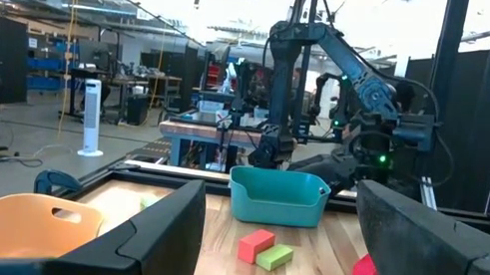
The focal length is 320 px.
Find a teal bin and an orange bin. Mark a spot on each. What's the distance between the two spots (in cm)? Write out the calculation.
Teal bin: at (278, 195), depth: about 74.2 cm
Orange bin: at (19, 229), depth: about 43.0 cm
Offset in the image plane: about 37.0 cm
Depth offset = 74.2 - 43.0 = 31.2 cm
Straight-line distance = sqrt(offset in the image plane^2 + depth offset^2) = sqrt(37.0^2 + 31.2^2) = 48.4 cm
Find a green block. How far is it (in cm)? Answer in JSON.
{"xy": [274, 257], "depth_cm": 49.2}
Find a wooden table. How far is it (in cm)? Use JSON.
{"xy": [308, 267], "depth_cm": 50.6}
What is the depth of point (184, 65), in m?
4.900
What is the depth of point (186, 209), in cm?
8.4
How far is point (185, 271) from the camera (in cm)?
8.5
